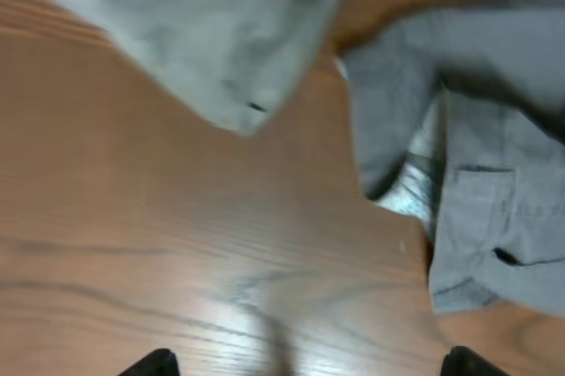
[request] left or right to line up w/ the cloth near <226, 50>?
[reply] Should be left.
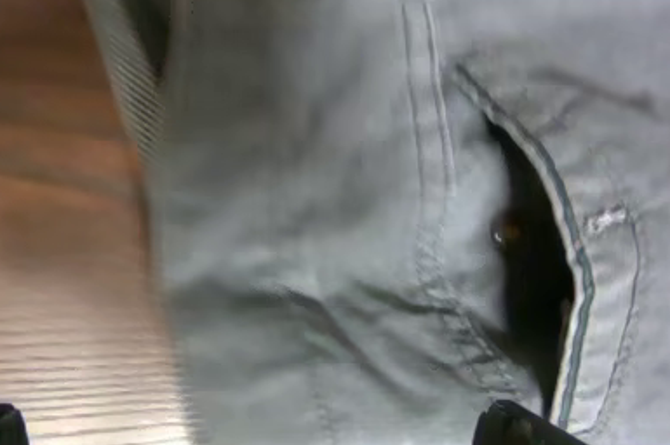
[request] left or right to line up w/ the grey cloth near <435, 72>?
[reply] Should be right.
